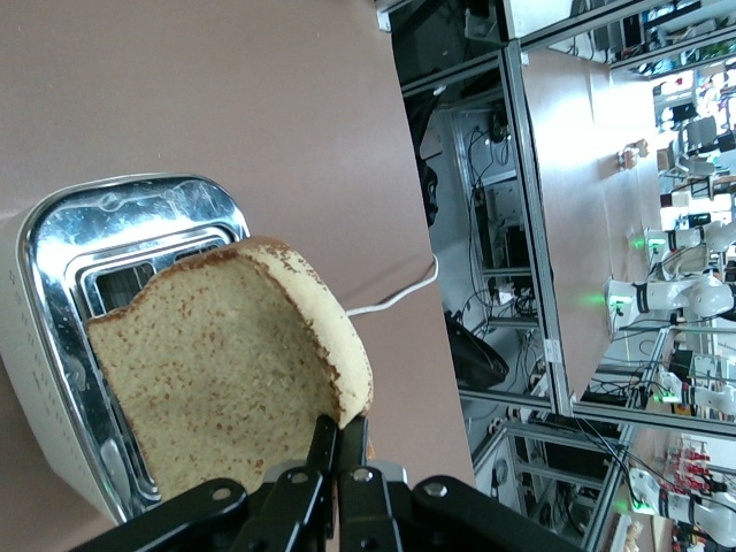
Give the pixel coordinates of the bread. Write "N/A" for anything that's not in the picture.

(219, 367)

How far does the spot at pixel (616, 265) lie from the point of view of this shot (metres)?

roughly 2.020 meters

